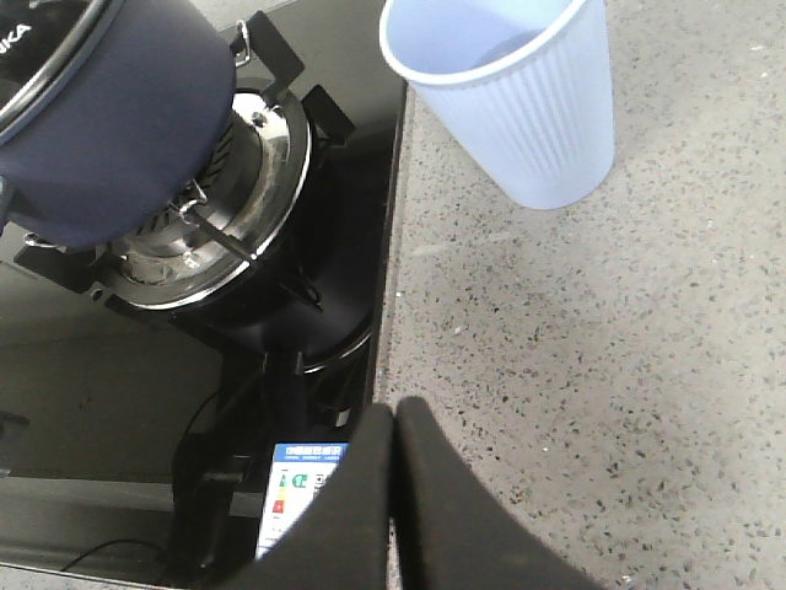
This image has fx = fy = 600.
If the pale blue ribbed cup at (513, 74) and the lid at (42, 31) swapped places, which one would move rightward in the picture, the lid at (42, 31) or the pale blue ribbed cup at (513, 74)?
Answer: the lid
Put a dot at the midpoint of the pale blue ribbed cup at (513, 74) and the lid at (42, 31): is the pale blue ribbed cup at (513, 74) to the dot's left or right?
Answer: right
